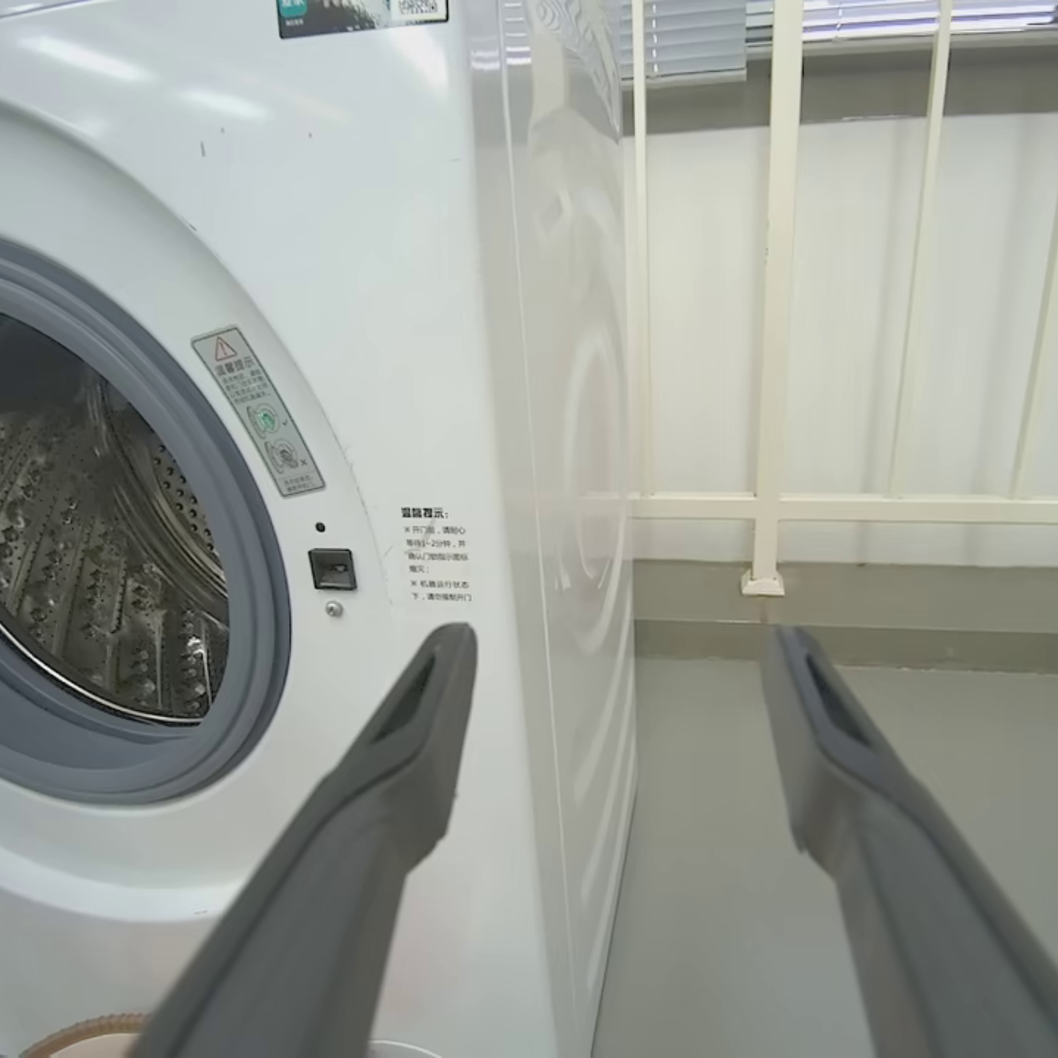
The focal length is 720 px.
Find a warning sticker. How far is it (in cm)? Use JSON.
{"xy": [227, 354], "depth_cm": 34.4}
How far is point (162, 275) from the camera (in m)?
0.332
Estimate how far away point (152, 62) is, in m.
0.281
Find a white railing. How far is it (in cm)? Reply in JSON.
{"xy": [769, 504], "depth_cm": 130.7}
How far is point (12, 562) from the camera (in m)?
0.670
